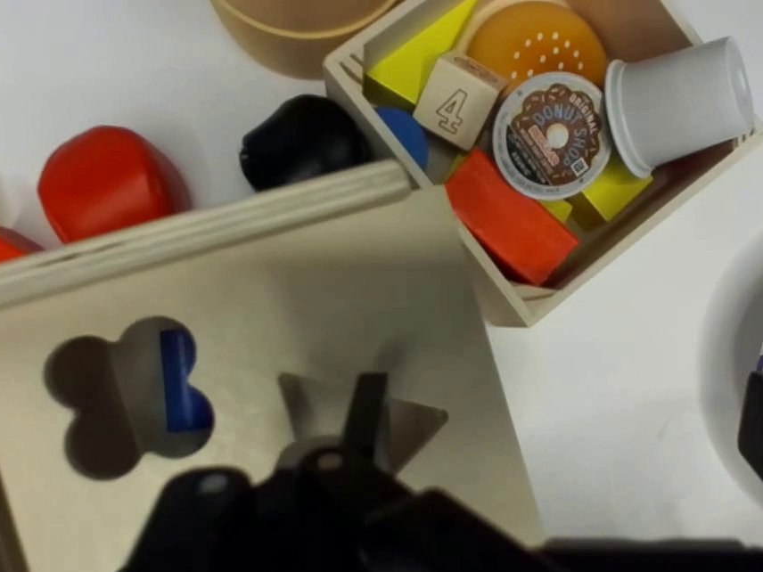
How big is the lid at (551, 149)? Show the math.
Actual size ≈ 4.9 cm
Edge pixels: (539, 76), (560, 199)
Size in pixels = √((560 - 539)² + (199 - 76)²) = 125 px
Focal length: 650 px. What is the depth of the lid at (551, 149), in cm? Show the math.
Distance from the camera = focal length · actual size / size in pixels = 650 · 4.9 / 125 = 25.5 cm
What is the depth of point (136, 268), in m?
0.17
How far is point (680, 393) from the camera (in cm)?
33.4
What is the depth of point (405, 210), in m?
0.18
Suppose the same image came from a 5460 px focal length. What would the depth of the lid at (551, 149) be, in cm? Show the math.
Distance from the camera = focal length · actual size / size in pixels = 5460 · 4.9 / 125 = 214.0 cm
